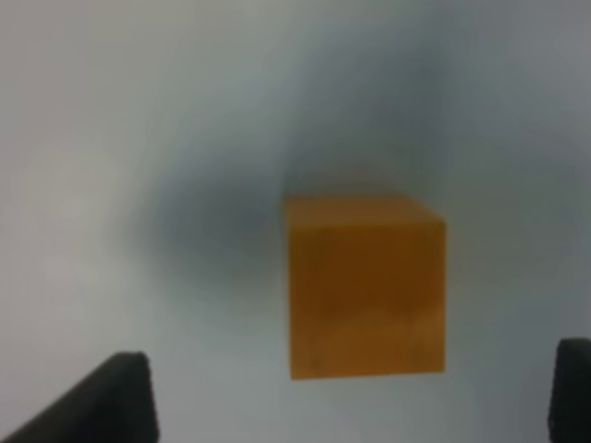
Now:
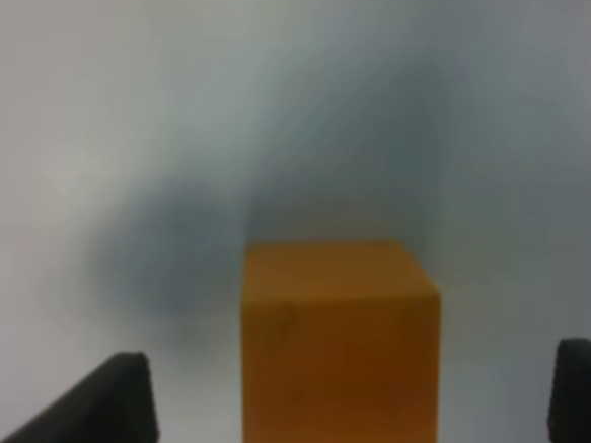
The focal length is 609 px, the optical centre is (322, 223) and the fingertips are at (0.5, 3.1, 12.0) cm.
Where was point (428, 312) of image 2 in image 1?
[435, 236]
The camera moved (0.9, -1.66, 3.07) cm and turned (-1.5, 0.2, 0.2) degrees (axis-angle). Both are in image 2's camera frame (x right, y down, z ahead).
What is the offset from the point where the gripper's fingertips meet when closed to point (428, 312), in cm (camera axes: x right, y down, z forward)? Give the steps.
Match in image 1: (435, 236)
Lens distortion: small
Without the rotation = (435, 236) rotated by (1.5, -0.2, -0.2) degrees = (433, 220)
Shift in y = 220 - 312 = -92 px
Pixels from centre = 220 - 223 = -3 px
Depth = (focal length × move down - pixels from centre × move ahead) / shift = (609 × (-1.66) - (-3) × 3.07) / (-92) = (-1010.94 - (-9.21)) / (-92) = -1001.73 / (-92) = 10.9 cm
Right of the camera = (x - centre x) × depth / focal length = (428 - 322) × 10.9 / 609 = 1.9 cm
Down from the camera = (y - centre y) × depth / focal length = (312 - 223) × 10.9 / 609 = 1.6 cm
Offset = (right, down, depth) - fingertips = (1.9, 1.6, 10.9) - (0.5, 3.1, 12.0) = (1.4, -1.5, -1.1) cm
Between the fingers? maybe
